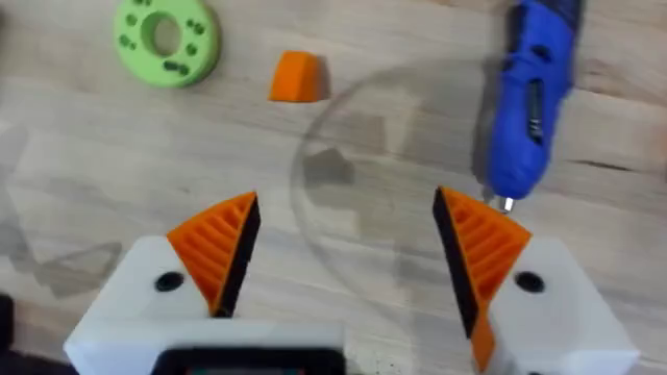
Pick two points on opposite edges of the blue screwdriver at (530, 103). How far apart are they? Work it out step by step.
Actual size ≈ 4.5 cm
Edges: (500, 99), (558, 107)
Apparent size = sqrt((558 - 500)^2 + (107 - 99)^2) = 59 px
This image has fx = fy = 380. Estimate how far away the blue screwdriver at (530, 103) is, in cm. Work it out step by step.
Depth = focal length * actual size / apparent size = 380 * 4.5 / 59 = 29.0 cm
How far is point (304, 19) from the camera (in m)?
0.336
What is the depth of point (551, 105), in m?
0.296
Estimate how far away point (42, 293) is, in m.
0.418
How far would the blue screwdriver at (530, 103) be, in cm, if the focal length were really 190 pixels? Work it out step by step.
Depth = focal length * actual size / apparent size = 190 * 4.5 / 59 = 14.5 cm
